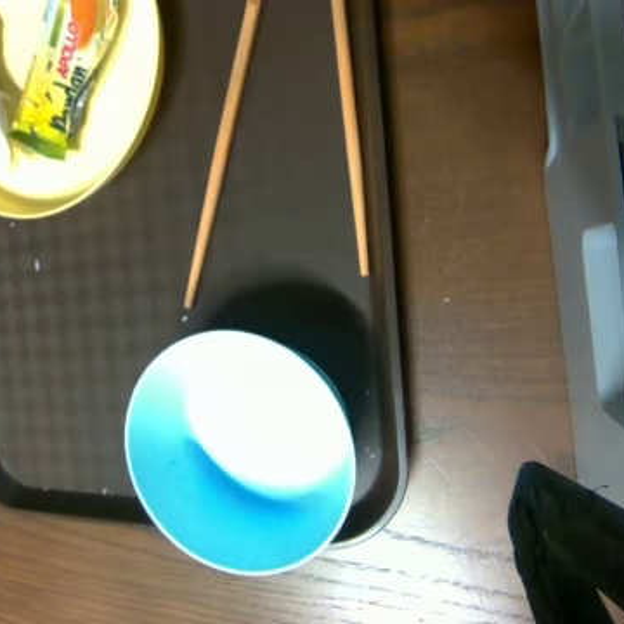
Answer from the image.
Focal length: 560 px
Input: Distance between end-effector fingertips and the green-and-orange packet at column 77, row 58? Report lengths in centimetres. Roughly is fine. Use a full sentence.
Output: The Euclidean distance from the gripper fingertips to the green-and-orange packet at column 77, row 58 is 32cm.
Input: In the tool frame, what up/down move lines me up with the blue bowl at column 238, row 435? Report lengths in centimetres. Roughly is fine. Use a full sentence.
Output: For the arm to point straight at the blue bowl at column 238, row 435, its up/down shift in the gripper frame is 12cm down.
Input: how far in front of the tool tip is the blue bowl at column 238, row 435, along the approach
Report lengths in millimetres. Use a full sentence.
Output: Counting only the direction the gripper points, the blue bowl at column 238, row 435 is ahead of the jaw tips by 184mm.
